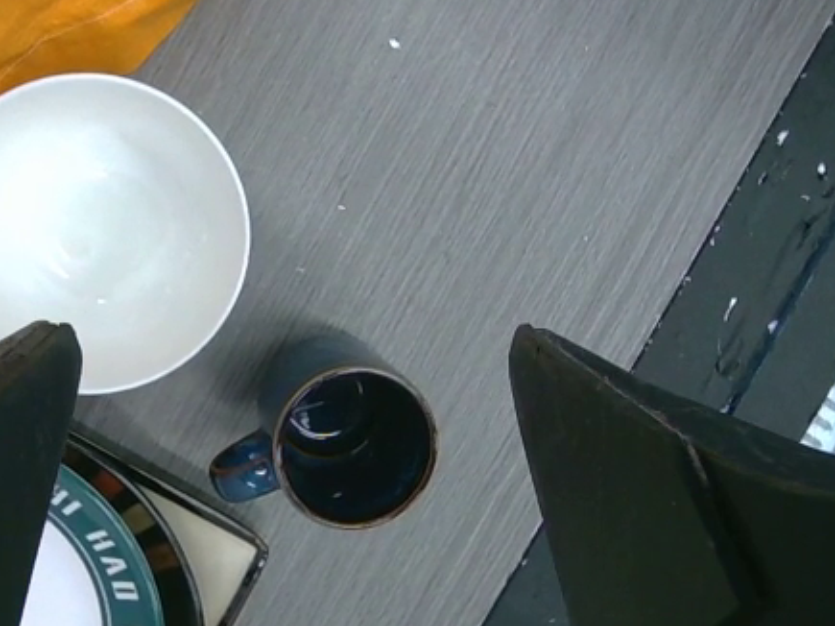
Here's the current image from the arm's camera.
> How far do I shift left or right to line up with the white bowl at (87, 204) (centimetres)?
9.0 centimetres left
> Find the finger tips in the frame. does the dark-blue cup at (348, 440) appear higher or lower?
lower
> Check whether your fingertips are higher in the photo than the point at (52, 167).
no
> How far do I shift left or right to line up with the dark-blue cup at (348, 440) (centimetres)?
2.2 centimetres right
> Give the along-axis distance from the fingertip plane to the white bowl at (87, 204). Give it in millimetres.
about 139 millimetres
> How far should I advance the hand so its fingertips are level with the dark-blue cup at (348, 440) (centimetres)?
about 6.8 centimetres
